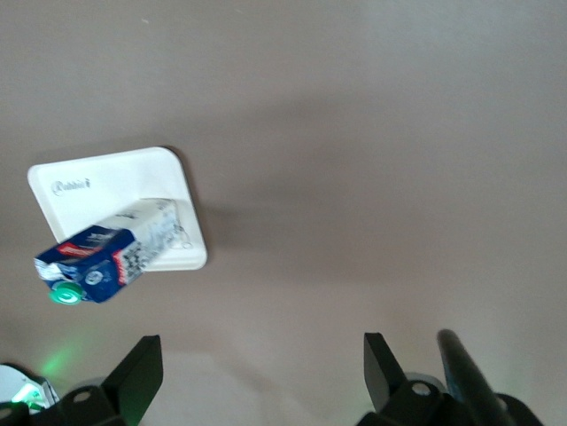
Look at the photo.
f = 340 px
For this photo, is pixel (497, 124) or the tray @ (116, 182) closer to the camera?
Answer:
pixel (497, 124)
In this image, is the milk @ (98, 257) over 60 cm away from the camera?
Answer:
No.
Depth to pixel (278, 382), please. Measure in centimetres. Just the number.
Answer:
69.2
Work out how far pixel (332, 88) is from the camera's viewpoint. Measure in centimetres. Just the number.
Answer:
44.3
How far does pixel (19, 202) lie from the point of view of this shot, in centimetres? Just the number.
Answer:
64.0
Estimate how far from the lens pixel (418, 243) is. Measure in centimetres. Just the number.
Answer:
50.4
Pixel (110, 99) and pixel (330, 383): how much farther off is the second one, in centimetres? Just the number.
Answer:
14.7
